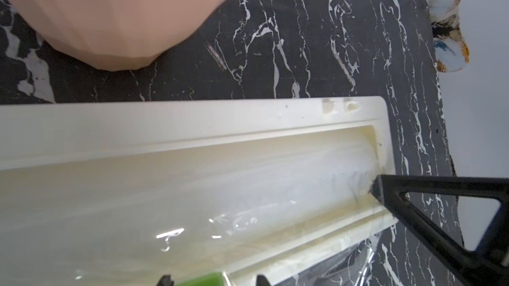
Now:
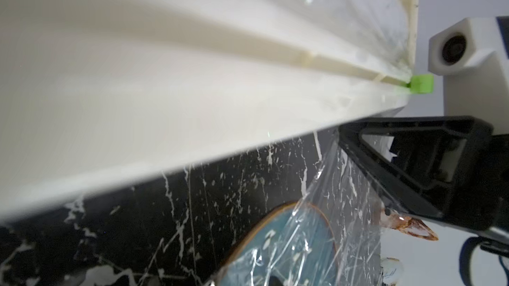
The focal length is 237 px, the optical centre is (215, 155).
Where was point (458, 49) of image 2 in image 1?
moved
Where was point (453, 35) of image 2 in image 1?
moved
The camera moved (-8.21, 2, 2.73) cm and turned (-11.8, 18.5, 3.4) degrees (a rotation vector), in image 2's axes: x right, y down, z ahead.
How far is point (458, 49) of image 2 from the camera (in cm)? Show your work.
In image 1: it moved, so can't triangulate
Depth by eye ≈ 16.7 cm
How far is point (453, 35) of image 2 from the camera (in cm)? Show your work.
In image 1: it moved, so can't triangulate
Depth by eye ≈ 16.9 cm
